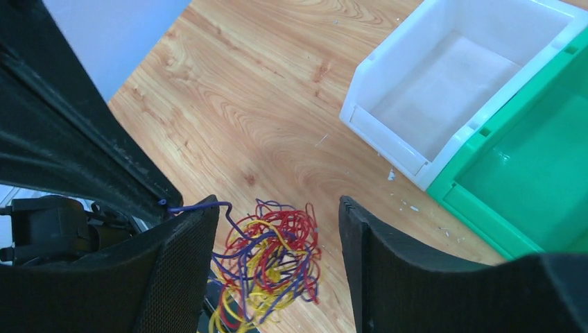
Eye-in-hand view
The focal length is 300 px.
depth from camera for pixel <117, 95>
Tell me briefly. Close to 543 mm.
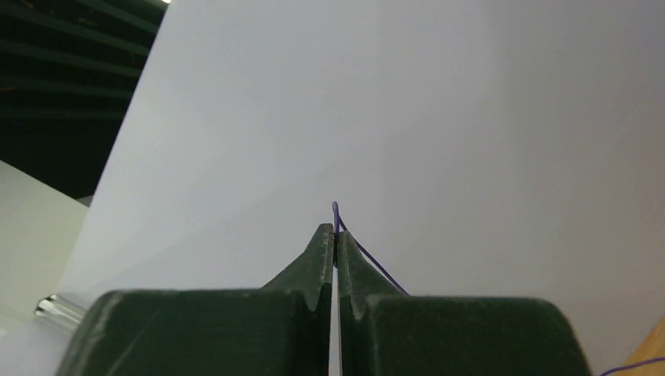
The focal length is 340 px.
depth from camera for pixel <470, 281>
Tell me briefly. Close to 563 mm.
